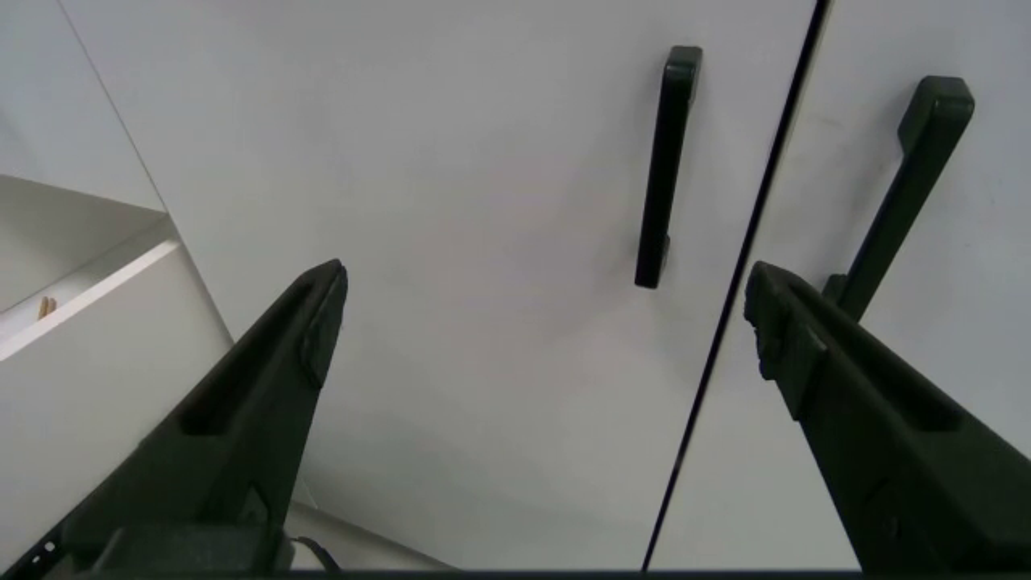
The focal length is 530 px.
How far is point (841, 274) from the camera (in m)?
0.22
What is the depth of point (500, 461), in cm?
42.8
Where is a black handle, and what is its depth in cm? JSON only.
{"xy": [682, 70], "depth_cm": 17.9}
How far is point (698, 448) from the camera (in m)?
0.33
